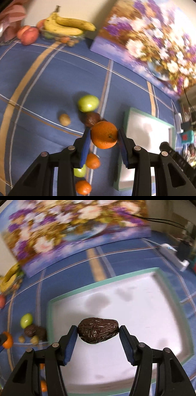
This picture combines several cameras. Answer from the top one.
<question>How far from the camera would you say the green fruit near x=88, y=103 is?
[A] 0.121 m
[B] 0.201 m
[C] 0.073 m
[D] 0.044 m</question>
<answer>B</answer>
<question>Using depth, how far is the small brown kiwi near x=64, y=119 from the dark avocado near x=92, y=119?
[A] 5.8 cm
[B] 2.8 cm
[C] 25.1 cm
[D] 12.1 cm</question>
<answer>A</answer>
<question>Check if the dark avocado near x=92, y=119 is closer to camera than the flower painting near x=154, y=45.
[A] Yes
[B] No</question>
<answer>A</answer>
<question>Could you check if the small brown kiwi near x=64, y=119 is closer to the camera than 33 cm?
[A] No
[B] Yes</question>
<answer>B</answer>
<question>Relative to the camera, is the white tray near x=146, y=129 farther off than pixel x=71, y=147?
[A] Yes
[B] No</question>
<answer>A</answer>
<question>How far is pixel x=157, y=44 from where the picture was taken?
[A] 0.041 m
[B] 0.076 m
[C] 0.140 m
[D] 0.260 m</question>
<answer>D</answer>
